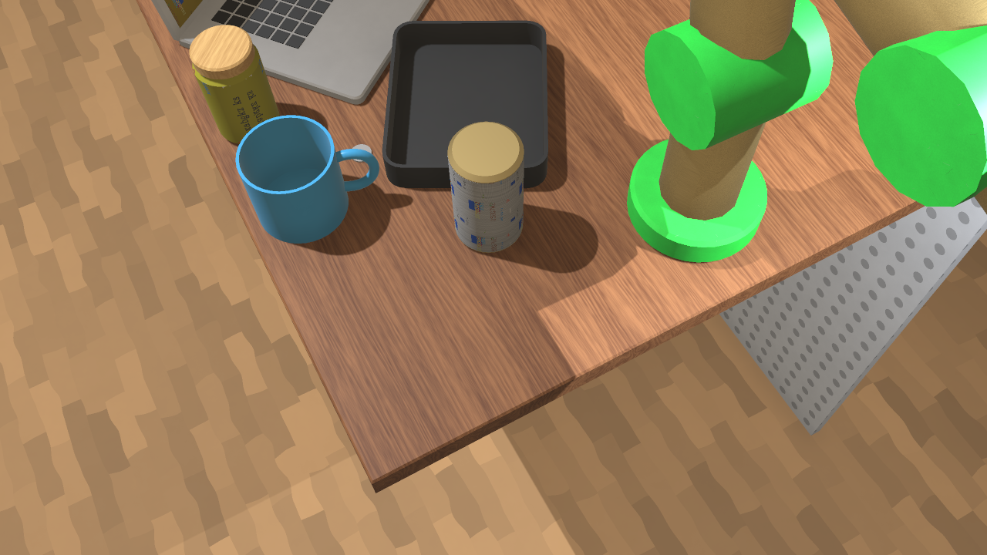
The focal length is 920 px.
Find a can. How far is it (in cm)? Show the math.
Location: (486, 186)
Opposite edges: (451, 187), (523, 187)
Span in pixels = 523 - 451 = 72 px
Physical span: about 6.3 cm
Depth = focal length * physical span / span in pixels = 920 * 6.3 / 72 = 80.5 cm
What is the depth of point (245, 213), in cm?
90.6
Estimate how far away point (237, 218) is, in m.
1.949
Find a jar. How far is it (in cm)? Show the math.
Location: (232, 80)
Opposite edges: (203, 95), (263, 68)
Span in pixels = sqrt((263 - 203)^2 + (95 - 68)^2) = 66 px
Physical span: about 6.2 cm
Depth = focal length * physical span / span in pixels = 920 * 6.2 / 66 = 86.4 cm
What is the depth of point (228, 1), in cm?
103.3
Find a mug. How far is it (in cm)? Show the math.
Location: (292, 166)
Opposite edges: (246, 135), (345, 213)
Span in pixels = sqrt((345 - 246)^2 + (213 - 135)^2) = 126 px
Physical span: about 11.7 cm
Depth = focal length * physical span / span in pixels = 920 * 11.7 / 126 = 85.4 cm
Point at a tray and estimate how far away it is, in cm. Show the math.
Location: (462, 92)
Opposite edges: (386, 104), (547, 104)
Span in pixels = 547 - 386 = 161 px
Physical span: about 16.7 cm
Depth = focal length * physical span / span in pixels = 920 * 16.7 / 161 = 95.4 cm
